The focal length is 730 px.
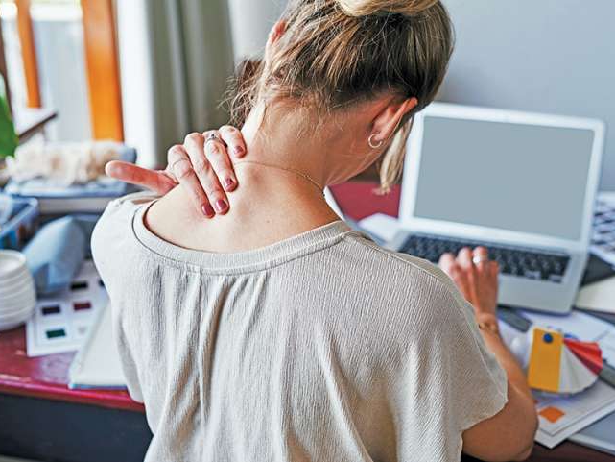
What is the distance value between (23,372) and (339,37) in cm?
73

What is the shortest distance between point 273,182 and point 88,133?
206cm

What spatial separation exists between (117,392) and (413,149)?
2.51 feet

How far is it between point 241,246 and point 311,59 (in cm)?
20

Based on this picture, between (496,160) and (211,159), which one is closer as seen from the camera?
(211,159)

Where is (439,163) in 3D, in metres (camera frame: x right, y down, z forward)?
(0.27, -0.14, 1.48)

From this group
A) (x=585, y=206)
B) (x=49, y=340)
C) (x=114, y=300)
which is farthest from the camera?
(x=585, y=206)

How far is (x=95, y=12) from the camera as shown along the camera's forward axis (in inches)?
91.2

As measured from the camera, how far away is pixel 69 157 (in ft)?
5.12

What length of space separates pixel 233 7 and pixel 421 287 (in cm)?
225

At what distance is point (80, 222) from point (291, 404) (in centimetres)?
80

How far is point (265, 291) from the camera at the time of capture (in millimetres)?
725

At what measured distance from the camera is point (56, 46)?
263 cm

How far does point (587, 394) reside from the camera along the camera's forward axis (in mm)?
1066

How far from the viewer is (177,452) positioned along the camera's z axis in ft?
2.90

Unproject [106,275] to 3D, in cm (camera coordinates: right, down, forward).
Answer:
(-24, 5, 87)

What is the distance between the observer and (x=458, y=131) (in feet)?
4.81

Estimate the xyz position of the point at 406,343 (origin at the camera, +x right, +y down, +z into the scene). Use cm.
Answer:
(10, 11, 72)

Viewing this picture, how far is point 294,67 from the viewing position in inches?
29.9

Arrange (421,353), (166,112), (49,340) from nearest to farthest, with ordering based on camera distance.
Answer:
1. (421,353)
2. (49,340)
3. (166,112)

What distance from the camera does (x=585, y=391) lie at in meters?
1.07

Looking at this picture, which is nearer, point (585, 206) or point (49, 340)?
point (49, 340)
